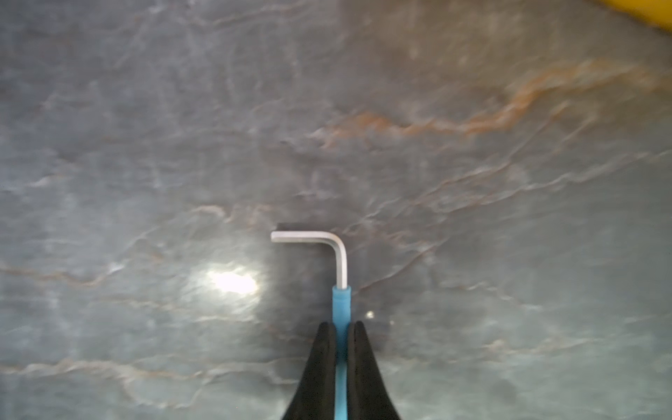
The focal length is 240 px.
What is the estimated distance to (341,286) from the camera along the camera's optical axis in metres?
0.090

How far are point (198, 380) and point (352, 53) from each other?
0.433 ft

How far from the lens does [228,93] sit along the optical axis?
0.275 feet

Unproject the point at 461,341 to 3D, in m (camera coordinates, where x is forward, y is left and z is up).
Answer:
(0.100, -0.053, -0.053)

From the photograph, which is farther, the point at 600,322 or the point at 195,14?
the point at 600,322

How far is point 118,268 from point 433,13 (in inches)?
5.73

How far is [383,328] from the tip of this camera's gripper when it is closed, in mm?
19

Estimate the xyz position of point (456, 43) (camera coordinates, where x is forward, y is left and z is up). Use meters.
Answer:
(0.087, -0.045, 0.056)

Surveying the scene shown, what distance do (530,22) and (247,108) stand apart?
0.358 feet

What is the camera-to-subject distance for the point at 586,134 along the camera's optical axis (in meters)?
0.094

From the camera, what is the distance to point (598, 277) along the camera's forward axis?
0.101m

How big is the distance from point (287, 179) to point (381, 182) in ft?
0.117

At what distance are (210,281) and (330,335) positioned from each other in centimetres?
5.0

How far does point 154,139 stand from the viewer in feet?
0.275

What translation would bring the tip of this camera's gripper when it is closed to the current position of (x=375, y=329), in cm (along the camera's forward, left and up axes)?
(0.2, -1.5, 0.3)

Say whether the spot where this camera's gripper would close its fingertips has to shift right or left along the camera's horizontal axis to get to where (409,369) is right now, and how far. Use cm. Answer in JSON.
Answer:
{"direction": "right", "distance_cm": 3.0}

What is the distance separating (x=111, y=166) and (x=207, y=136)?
0.116 feet

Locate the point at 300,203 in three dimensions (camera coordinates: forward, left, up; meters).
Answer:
(0.090, 0.013, 0.001)

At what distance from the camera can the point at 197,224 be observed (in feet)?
0.288

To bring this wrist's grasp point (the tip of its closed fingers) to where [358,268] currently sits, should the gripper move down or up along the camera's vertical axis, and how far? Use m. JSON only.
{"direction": "up", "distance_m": 0.027}

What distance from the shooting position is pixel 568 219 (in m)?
0.097

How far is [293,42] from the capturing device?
8.4cm

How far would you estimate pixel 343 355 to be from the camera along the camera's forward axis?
89 mm
